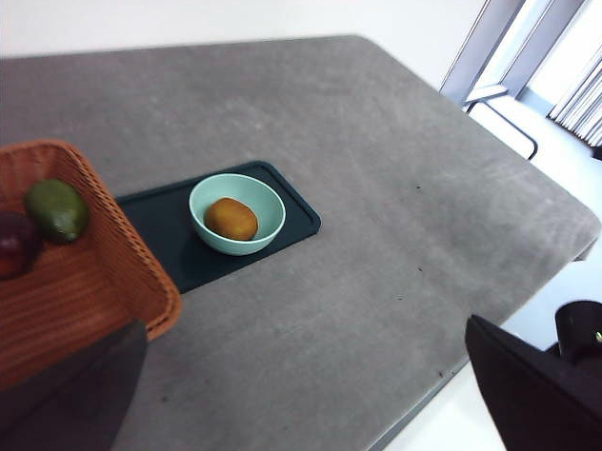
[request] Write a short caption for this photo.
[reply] A bowl holding a round brownish item sits on a dark tray beside a larger tray of produce on a grey table.
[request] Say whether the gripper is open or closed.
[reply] Open
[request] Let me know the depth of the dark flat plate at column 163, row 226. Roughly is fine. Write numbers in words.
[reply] fifty-six centimetres
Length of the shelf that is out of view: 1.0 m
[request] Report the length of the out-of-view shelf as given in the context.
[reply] The out-of-view shelf is 1.0 m long.
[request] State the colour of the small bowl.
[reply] The small bowl is light mint green.
